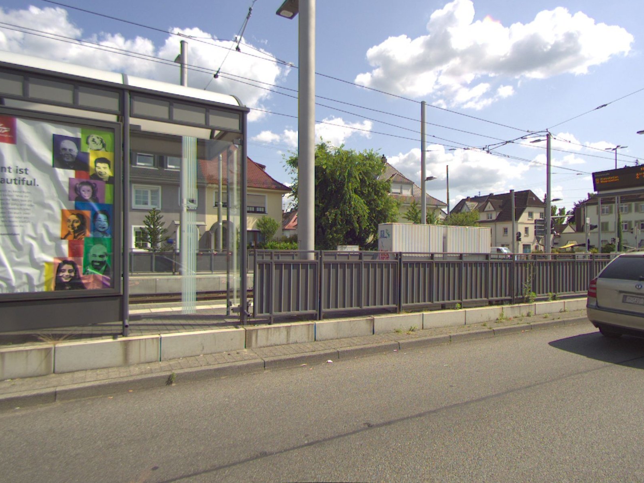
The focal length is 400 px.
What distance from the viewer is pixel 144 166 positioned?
1135 inches

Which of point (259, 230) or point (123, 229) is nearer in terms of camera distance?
point (123, 229)

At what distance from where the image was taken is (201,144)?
6.70 meters

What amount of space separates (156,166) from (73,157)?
1079 inches

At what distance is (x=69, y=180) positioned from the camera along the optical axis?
4253 mm

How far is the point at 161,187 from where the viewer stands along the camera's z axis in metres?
29.3

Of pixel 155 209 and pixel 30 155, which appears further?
pixel 155 209

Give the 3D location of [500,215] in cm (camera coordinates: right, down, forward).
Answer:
(3556, -486, 7841)

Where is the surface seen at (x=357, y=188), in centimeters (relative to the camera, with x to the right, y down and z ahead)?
(293, -412, 3214)

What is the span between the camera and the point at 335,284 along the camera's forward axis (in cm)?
585

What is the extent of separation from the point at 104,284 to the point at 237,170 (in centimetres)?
201

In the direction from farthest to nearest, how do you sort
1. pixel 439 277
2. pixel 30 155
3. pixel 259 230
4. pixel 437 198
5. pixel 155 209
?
pixel 437 198, pixel 259 230, pixel 155 209, pixel 439 277, pixel 30 155

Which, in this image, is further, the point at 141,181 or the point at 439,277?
the point at 141,181

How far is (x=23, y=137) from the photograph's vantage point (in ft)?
13.3

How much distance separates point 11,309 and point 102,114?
2.11m

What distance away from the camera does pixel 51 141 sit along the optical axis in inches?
164

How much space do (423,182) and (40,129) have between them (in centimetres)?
1859

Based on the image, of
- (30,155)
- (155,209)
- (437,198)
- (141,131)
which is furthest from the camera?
(437,198)

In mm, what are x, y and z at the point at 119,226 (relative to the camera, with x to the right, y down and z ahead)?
(-2219, -153, 4400)

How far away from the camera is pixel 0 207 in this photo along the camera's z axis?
13.1 feet

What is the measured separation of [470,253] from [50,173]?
6.44m

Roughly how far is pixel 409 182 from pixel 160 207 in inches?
1004

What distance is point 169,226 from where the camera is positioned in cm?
2958
